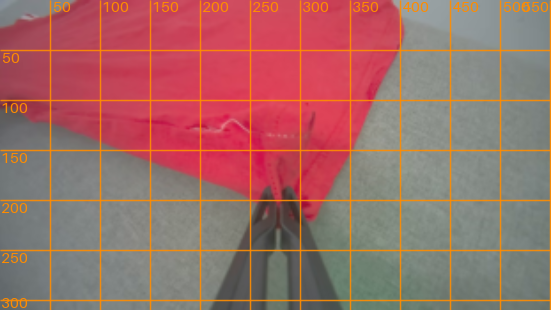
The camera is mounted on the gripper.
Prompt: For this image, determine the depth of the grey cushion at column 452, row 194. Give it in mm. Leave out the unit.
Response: 129

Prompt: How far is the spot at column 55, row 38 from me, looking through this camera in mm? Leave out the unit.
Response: 230

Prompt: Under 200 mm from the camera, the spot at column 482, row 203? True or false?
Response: true

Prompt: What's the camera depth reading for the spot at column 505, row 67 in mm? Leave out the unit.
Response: 183

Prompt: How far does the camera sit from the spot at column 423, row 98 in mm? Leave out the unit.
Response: 162

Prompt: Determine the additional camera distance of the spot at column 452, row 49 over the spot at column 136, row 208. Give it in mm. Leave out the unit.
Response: 52

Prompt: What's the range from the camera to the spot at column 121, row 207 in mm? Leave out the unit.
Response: 145

